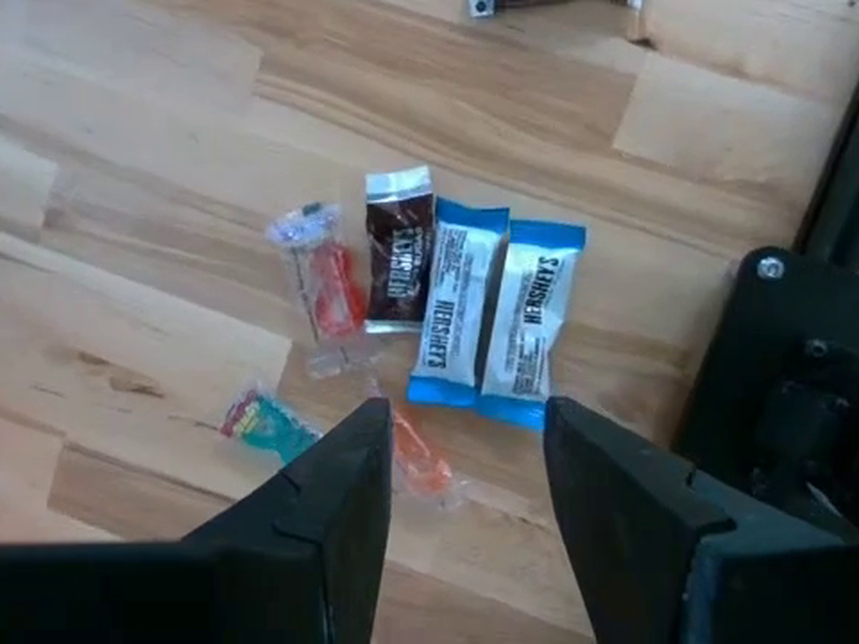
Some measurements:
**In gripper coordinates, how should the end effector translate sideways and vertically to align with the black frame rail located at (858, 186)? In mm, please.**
Go 168 millimeters to the right and 25 millimeters up.

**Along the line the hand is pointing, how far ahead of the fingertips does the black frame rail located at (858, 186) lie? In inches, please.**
Around 5.7 inches to go.

